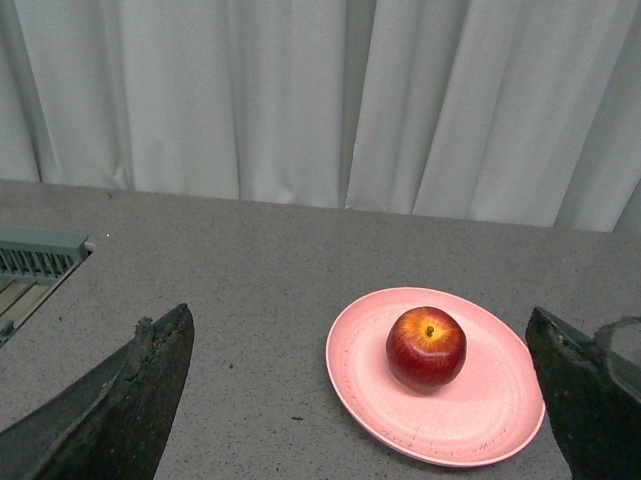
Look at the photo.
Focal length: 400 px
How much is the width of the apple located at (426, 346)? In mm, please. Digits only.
75
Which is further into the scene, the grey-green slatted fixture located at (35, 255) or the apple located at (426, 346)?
grey-green slatted fixture
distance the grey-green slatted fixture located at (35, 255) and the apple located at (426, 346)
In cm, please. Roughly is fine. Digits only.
59
